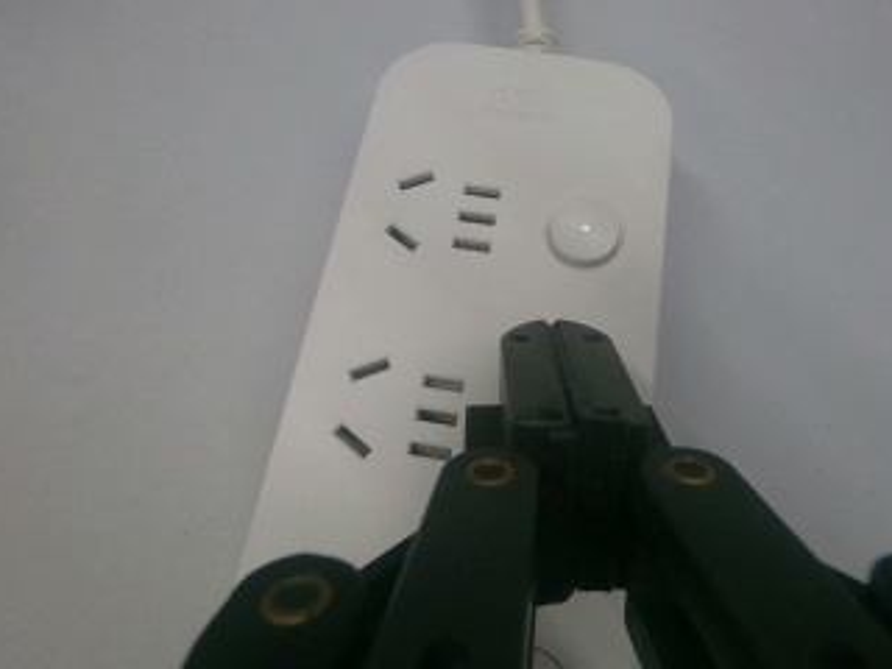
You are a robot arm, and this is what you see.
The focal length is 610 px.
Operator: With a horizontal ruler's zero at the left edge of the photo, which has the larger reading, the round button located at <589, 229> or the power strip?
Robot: the round button
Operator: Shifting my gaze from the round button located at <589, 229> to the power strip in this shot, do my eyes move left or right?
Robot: left
